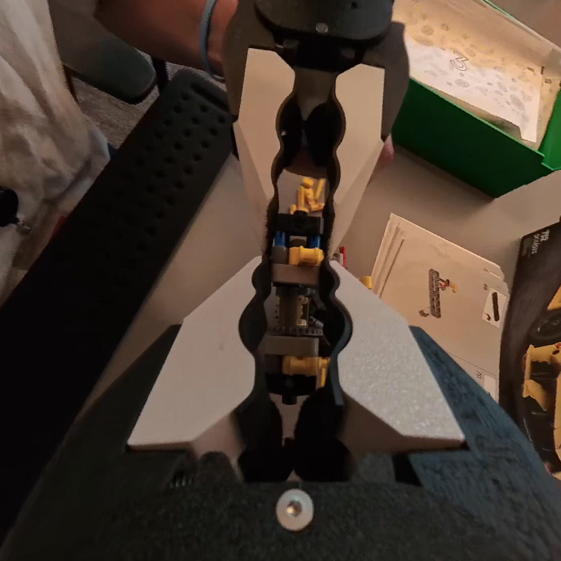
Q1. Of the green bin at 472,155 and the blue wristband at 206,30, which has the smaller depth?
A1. blue wristband

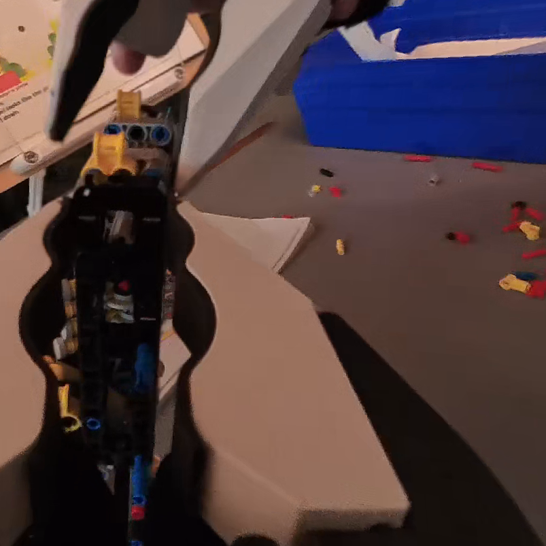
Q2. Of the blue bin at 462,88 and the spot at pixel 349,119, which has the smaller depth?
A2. blue bin at 462,88

